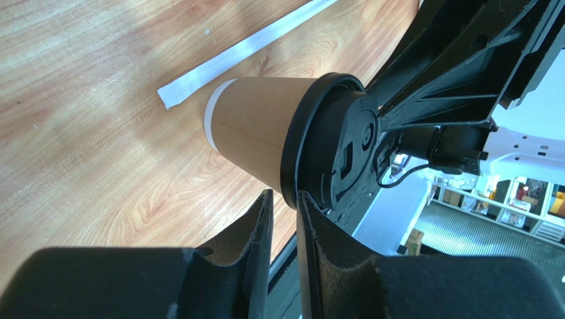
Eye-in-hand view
required lateral move for the tan paper cup ... left
range to the tan paper cup ... 174 mm
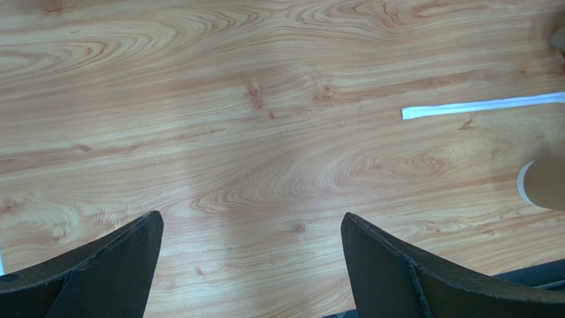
required lateral move for the white straw ... right
range to the white straw ... 412 mm
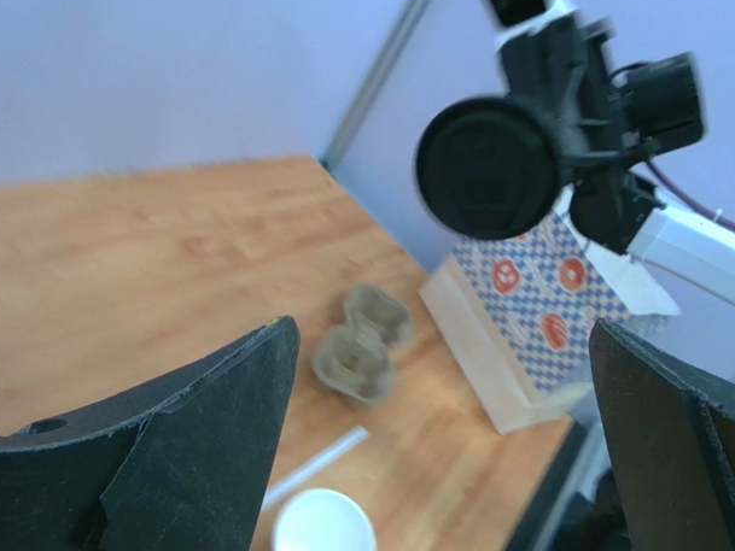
required lateral move for the black lid near 489,183 ... right
range to the black lid near 489,183 ... 299 mm
